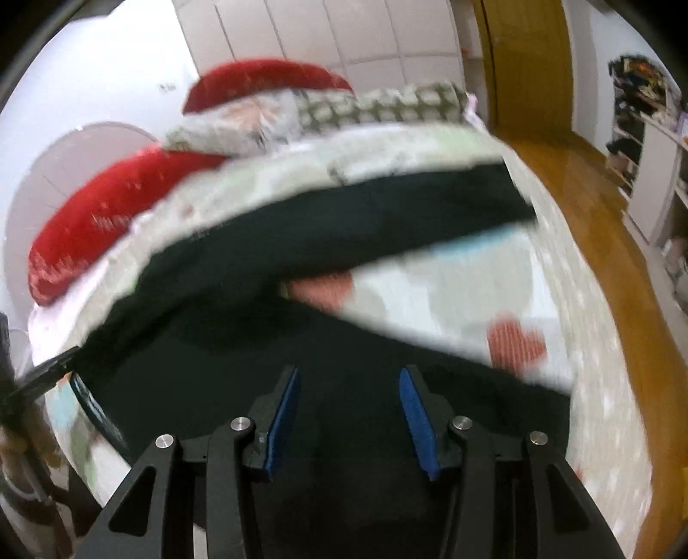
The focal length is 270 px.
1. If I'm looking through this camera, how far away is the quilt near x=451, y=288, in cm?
19.6 cm
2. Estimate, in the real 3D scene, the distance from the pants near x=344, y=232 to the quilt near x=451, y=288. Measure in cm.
10.8 cm
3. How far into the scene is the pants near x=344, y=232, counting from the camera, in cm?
23.9 cm
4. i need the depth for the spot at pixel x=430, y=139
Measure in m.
0.394 m
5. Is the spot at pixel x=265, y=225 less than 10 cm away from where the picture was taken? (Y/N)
N
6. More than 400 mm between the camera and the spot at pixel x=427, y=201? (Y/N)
N
